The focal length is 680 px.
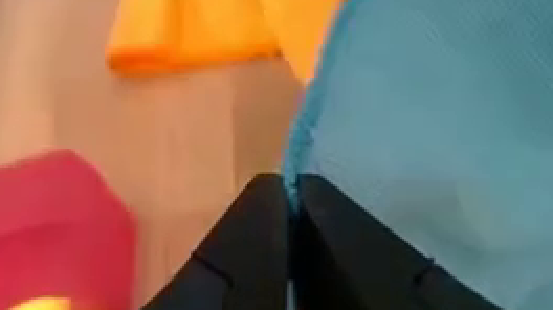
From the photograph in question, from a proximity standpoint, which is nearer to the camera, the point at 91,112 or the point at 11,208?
the point at 11,208

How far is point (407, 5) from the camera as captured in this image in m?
0.129

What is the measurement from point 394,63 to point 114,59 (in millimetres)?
373

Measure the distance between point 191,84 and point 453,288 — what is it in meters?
0.401

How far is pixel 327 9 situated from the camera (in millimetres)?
411

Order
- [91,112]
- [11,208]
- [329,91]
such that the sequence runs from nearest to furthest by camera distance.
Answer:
[329,91] < [11,208] < [91,112]

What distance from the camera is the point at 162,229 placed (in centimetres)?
41.8

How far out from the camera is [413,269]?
0.075 metres

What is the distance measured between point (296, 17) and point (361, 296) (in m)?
0.361

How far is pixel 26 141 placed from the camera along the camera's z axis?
491mm

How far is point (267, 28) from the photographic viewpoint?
0.444 m

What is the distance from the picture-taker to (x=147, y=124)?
458 millimetres

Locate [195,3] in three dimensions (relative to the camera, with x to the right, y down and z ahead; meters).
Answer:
(-0.058, -0.108, 0.473)

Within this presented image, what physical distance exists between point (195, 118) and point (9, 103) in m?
0.171

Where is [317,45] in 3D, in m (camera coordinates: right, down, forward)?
(0.024, -0.066, 0.405)

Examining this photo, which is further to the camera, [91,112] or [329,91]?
[91,112]

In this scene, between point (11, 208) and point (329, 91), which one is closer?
point (329, 91)

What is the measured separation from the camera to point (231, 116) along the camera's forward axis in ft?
1.434

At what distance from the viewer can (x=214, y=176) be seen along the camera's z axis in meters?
0.422

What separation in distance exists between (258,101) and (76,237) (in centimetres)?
14.7

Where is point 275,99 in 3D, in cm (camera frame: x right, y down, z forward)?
(-0.1, -3.6, 43.1)

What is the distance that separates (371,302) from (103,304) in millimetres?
332

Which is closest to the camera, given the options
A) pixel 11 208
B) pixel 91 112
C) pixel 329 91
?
pixel 329 91
